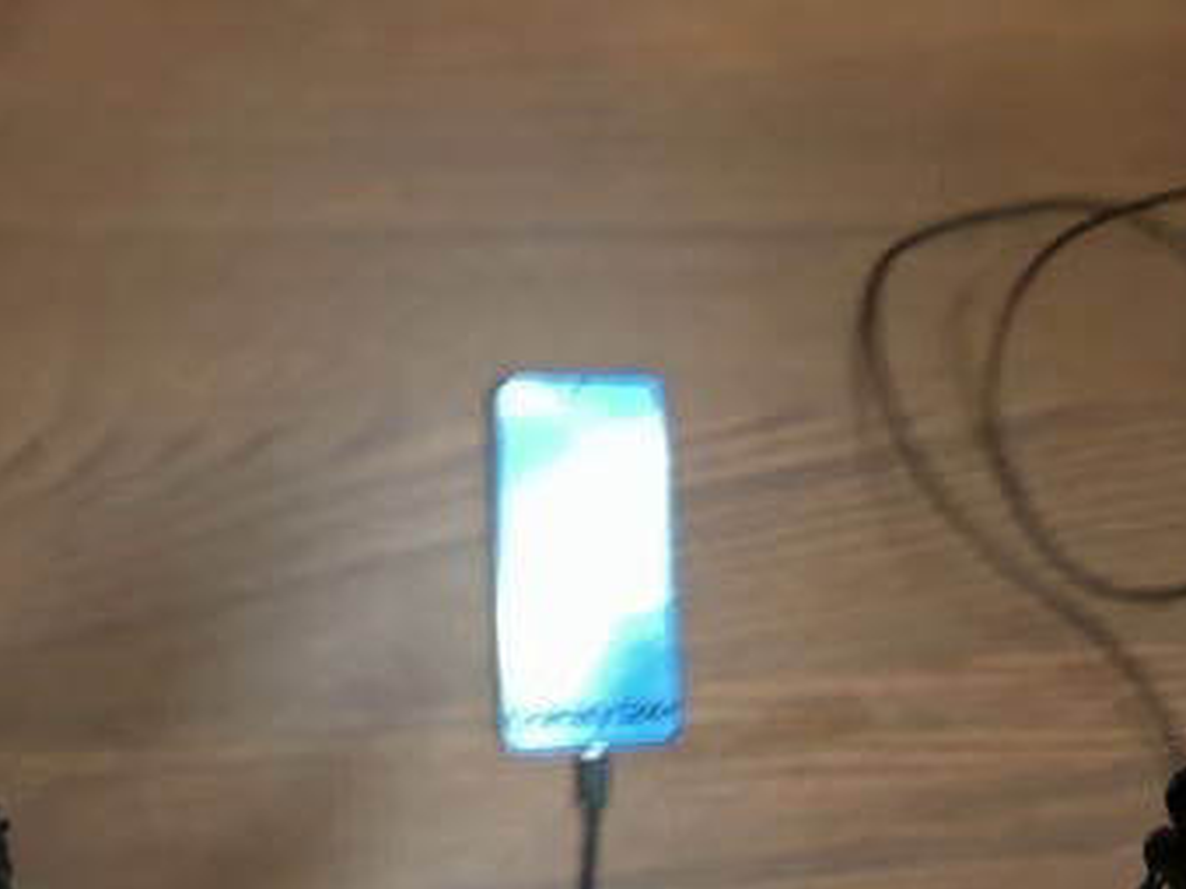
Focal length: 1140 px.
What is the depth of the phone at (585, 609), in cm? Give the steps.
True size ≈ 16.1 cm
Opposite edges: (576, 374), (592, 751)
Apparent size = √((592 − 576)² + (751 − 374)²) = 377 px
Depth = focal length × true size / apparent size = 1140 × 16.1 / 377 = 48.7 cm
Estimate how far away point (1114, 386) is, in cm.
57.0
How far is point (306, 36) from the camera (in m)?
0.522
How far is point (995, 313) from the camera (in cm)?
56.5
